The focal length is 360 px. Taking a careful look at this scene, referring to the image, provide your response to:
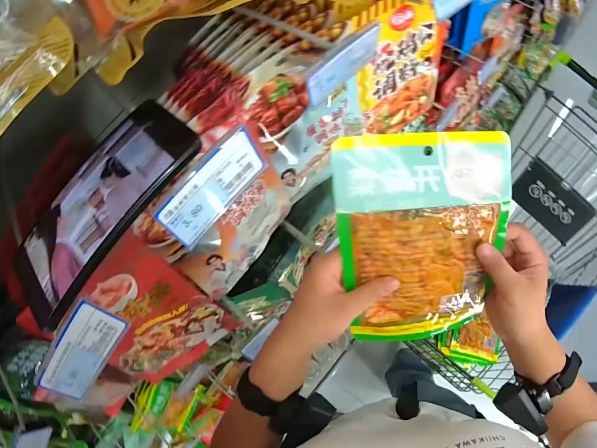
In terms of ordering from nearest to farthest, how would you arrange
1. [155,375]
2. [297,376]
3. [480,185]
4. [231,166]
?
1. [231,166]
2. [480,185]
3. [297,376]
4. [155,375]

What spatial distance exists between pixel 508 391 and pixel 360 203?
241 millimetres

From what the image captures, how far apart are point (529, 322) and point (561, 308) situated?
501mm

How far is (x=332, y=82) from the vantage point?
0.255 m

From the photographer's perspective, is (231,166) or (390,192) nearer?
(231,166)

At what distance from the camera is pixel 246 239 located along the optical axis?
0.389 m

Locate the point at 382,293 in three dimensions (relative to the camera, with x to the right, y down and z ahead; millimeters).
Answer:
(70, 59, 289)

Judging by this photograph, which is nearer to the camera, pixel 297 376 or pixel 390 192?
pixel 390 192

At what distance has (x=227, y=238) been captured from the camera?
0.361 meters

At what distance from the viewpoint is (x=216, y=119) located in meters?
0.284

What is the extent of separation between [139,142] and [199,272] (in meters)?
0.177

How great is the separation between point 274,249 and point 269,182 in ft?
0.961

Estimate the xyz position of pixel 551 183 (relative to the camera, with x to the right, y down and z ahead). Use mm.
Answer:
(680, -118, 784)

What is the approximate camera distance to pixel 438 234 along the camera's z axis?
0.272m

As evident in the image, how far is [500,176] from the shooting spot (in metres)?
0.247

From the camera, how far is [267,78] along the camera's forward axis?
29.5 centimetres

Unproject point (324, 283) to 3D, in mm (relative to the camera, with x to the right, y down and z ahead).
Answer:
(22, 51, 297)

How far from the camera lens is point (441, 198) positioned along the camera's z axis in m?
0.260

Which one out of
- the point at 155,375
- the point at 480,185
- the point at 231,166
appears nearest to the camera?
the point at 231,166

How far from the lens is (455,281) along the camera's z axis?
0.293m

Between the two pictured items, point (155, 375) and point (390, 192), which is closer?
point (390, 192)

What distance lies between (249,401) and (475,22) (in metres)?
0.690

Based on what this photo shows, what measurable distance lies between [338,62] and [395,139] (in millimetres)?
73
